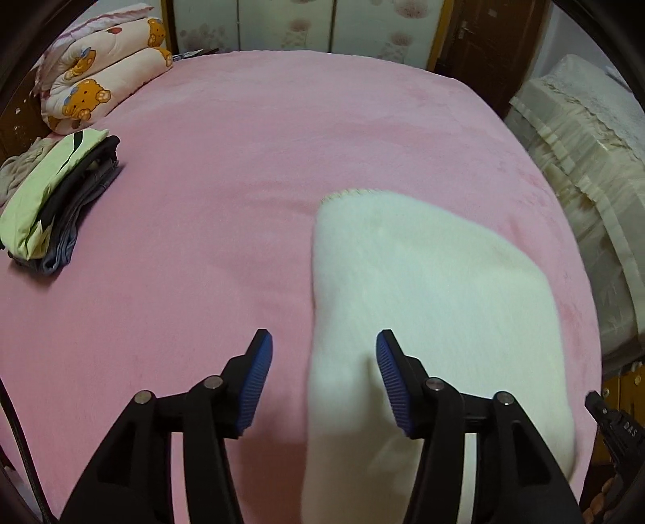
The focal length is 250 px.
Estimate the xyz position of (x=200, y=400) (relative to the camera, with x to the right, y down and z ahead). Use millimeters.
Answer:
(-39, 42, 66)

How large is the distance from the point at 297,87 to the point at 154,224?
0.51 meters

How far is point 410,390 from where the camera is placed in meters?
0.07

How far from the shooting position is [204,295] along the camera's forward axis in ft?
0.74

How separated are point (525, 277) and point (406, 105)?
0.52 m

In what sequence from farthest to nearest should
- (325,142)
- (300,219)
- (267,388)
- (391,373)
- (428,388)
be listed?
(325,142) → (300,219) → (267,388) → (391,373) → (428,388)

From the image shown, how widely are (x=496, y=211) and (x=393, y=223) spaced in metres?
0.24

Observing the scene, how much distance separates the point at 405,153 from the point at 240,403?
426 millimetres

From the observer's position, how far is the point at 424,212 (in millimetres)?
241

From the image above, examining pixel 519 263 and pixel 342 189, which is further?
pixel 342 189

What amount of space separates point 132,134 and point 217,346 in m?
0.60

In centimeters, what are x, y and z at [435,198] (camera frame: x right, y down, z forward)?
(16.6, -10.8, 32.0)

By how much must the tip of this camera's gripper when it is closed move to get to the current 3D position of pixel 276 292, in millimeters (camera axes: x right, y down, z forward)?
(-42, -16, 102)

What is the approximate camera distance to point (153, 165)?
0.33 m

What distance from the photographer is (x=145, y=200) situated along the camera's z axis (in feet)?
0.95

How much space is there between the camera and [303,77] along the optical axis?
567mm

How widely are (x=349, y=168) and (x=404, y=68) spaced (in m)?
0.91

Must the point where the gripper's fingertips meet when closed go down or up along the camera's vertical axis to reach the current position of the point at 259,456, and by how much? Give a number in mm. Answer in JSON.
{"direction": "down", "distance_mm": 117}

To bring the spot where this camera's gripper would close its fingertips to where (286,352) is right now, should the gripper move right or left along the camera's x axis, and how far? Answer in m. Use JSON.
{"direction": "left", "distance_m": 0.029}

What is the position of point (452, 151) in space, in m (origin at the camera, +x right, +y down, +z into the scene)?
(0.262, -0.241, 0.400)

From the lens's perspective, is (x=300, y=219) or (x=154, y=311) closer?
(x=154, y=311)

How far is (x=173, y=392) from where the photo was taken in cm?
17.8

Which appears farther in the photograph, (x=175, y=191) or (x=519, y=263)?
(x=175, y=191)

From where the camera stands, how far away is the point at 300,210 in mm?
286

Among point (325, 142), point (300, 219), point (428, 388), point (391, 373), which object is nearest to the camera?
point (428, 388)

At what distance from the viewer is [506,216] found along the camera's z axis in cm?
32.2

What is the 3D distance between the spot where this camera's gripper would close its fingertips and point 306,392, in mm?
89
